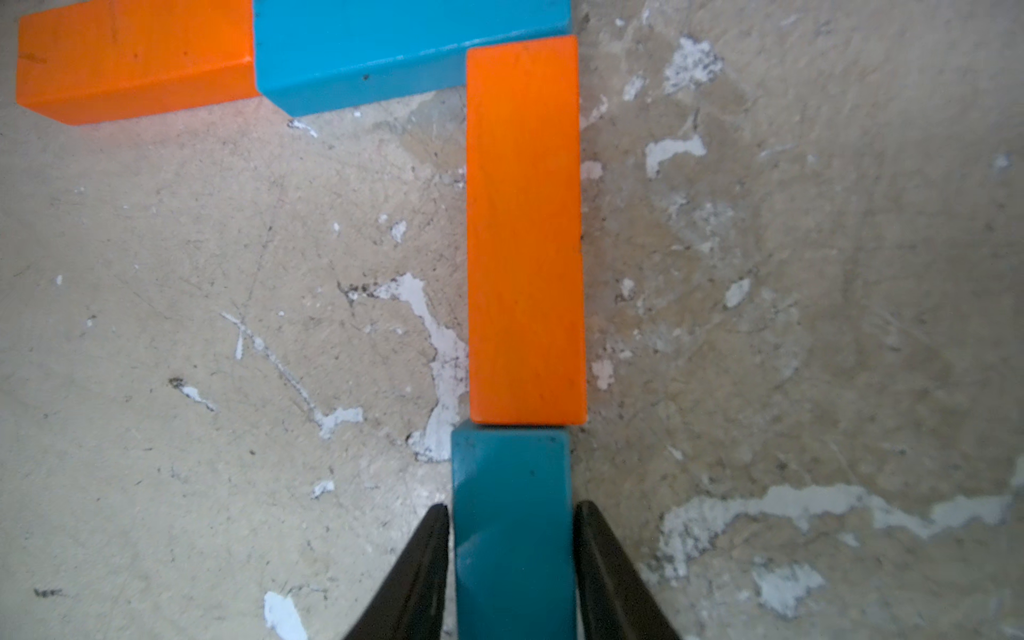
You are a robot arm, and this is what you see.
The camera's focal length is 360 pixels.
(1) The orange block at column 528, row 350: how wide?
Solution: Somewhere near 0.028 meters.
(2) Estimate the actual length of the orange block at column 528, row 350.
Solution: About 0.088 meters, I think.
